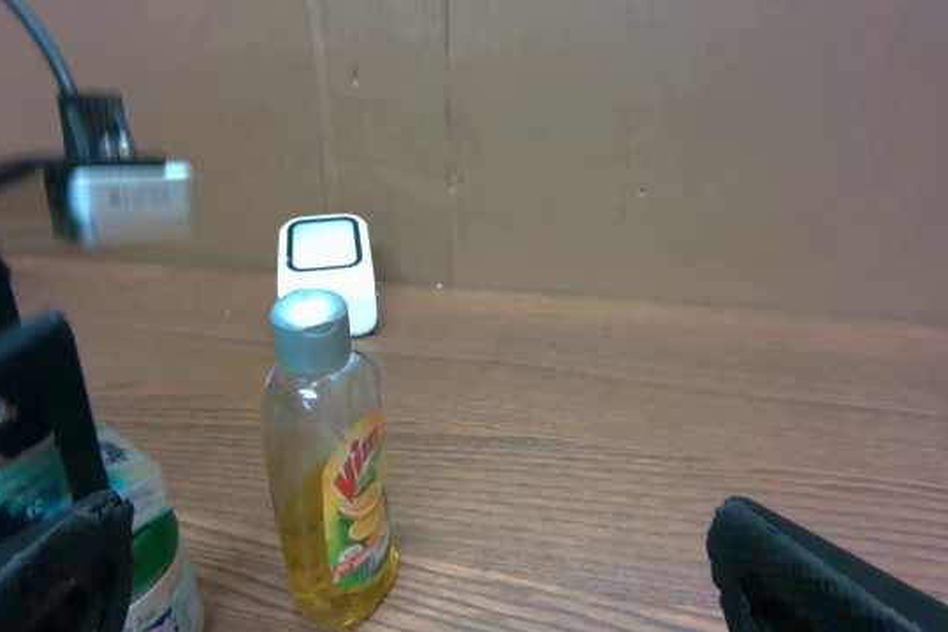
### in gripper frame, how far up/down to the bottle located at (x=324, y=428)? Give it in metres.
It's 0.069 m down in the gripper's frame.

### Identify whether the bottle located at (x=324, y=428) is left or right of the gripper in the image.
Left.

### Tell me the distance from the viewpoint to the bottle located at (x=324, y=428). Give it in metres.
I'd estimate 0.234 m.

